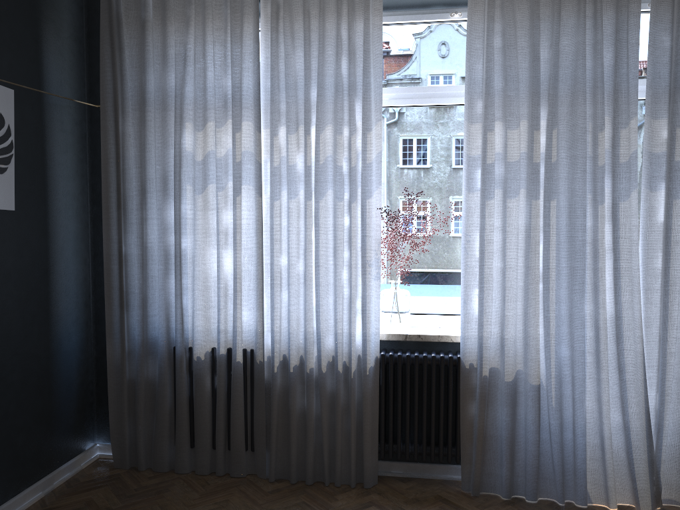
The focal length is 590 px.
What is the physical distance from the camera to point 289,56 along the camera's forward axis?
3.14 m

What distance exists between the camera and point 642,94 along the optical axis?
10.7ft

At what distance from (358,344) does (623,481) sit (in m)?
1.54

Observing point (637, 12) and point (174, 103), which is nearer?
point (637, 12)

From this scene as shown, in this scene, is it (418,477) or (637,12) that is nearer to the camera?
(637,12)

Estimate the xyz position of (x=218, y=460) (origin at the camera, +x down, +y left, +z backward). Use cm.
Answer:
(113, 70, -338)

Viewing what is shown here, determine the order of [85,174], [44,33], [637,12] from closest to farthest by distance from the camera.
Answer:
[637,12], [44,33], [85,174]

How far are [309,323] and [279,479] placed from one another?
0.93m

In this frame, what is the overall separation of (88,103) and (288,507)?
2.61 meters

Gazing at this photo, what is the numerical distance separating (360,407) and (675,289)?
1726mm

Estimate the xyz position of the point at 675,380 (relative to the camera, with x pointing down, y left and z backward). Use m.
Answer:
(0.59, -1.71, -3.01)

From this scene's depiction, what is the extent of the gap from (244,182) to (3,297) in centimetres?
134

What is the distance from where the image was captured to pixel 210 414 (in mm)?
3397

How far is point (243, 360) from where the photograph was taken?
11.0ft

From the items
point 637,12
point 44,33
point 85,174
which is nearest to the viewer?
point 637,12

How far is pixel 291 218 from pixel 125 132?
1.11 meters

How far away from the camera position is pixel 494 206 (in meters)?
3.05

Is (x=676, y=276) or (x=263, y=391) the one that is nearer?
(x=676, y=276)

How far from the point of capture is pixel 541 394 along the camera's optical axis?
10.2 ft

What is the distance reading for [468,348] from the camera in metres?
3.14

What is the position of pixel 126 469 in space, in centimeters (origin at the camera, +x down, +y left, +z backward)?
(122, 126, -349)

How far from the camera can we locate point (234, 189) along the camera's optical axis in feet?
10.7

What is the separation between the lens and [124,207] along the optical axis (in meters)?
3.42
